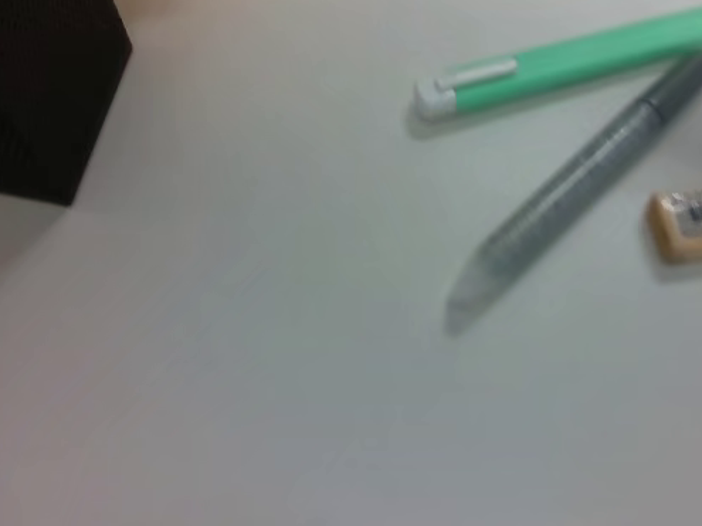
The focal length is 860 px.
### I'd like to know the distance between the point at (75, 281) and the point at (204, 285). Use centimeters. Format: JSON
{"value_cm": 4.3}

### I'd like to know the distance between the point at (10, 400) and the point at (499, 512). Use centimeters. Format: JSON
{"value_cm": 15.4}

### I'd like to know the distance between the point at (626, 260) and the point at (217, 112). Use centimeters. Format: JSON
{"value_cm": 15.3}

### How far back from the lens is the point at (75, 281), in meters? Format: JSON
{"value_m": 0.291}

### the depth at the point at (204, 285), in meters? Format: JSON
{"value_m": 0.289}

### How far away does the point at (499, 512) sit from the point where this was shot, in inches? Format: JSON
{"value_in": 10.1}

